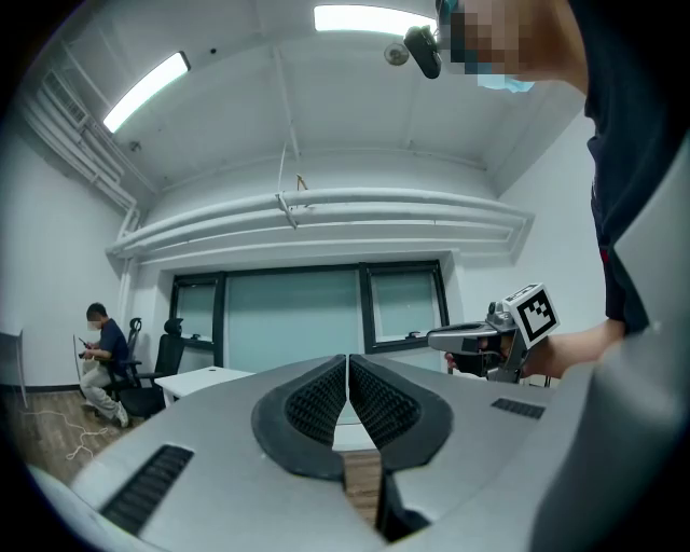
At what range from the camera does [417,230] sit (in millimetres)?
1542

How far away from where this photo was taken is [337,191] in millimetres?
1059

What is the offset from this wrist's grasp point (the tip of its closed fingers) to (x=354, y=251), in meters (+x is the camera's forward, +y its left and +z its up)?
(1.425, -0.069, 0.276)

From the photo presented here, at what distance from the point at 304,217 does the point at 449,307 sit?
173.7 cm

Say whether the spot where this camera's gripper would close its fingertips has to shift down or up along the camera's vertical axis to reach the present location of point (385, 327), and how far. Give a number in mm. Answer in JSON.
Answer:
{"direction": "down", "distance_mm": 511}

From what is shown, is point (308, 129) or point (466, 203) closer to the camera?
point (466, 203)

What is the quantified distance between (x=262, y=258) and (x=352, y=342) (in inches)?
49.50

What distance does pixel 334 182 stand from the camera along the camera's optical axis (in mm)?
1655

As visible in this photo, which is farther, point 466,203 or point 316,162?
point 316,162

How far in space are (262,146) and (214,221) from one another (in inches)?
49.12

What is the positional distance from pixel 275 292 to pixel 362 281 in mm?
994

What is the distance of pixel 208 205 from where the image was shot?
1.570 metres

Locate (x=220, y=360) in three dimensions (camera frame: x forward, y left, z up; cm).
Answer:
(149.4, 146.6, -100.2)

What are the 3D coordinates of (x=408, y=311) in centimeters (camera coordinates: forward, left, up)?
(172.8, -69.1, -40.2)

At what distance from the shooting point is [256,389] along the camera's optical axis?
2.73 inches

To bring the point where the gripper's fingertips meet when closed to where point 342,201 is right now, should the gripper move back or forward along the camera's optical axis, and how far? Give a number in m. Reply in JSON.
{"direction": "forward", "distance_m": 0.994}

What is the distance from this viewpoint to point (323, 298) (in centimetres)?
175.5

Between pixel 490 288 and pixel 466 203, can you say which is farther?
pixel 490 288

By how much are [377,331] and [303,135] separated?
2.440 meters

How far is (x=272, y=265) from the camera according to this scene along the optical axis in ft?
5.538

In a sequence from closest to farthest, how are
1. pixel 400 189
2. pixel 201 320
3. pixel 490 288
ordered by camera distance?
pixel 400 189 → pixel 490 288 → pixel 201 320

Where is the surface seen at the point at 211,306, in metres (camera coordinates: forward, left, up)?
(1.698, 1.695, -0.401)

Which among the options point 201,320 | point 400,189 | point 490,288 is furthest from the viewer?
point 201,320

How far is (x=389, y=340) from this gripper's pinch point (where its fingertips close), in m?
1.735

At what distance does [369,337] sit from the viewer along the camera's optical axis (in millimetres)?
1588

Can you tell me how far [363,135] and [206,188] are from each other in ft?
7.115

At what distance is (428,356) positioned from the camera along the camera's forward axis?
1585mm
